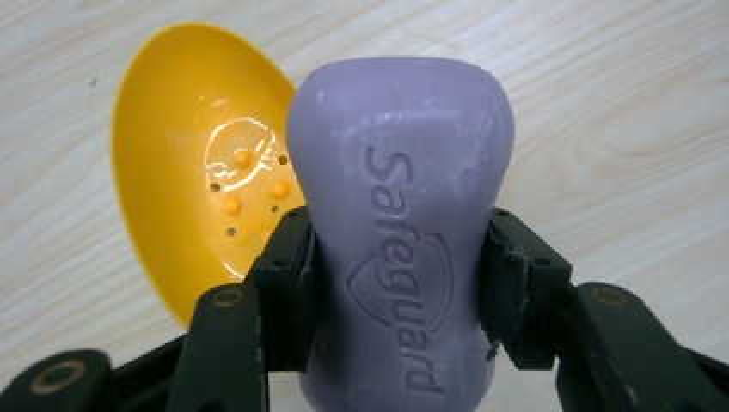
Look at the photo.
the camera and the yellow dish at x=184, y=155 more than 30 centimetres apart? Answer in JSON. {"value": false}
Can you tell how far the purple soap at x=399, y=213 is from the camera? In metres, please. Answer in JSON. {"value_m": 0.07}
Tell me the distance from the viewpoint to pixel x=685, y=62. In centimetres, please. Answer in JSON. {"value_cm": 19}
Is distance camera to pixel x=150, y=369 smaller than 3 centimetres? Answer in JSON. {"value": false}
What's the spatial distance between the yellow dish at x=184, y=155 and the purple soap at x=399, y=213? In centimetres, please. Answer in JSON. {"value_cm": 12}
